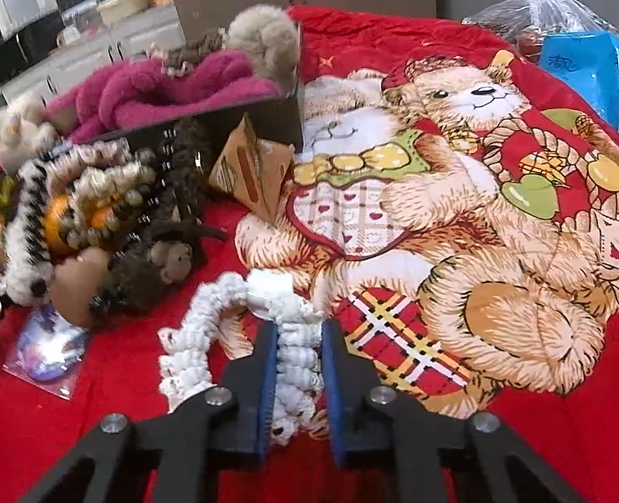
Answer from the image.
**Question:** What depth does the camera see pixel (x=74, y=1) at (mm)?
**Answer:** That's 1318 millimeters.

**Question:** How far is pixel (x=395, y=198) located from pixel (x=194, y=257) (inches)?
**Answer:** Somewhere around 4.2 inches.

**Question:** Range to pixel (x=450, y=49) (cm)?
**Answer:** Estimated at 29.5 centimeters.

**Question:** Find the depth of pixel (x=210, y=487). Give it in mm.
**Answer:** Looks like 55 millimeters.

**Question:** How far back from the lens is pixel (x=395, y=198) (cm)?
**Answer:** 17.6 centimeters from the camera.

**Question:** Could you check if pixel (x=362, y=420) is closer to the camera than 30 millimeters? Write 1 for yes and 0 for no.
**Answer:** 0

